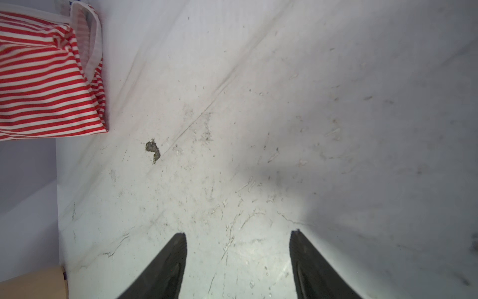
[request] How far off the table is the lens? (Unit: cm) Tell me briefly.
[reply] The camera is at 11.0 cm.
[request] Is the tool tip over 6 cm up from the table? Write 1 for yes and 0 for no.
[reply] 0
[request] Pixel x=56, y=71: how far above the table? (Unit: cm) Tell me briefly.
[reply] Its height is 5.0 cm.
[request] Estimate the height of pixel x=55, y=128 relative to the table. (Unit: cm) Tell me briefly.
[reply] Its height is 4.8 cm.
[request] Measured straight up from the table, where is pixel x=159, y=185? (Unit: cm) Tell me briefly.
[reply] It's 0.0 cm up.
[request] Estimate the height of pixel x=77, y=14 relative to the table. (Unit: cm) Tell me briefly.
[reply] It's 1.9 cm up.
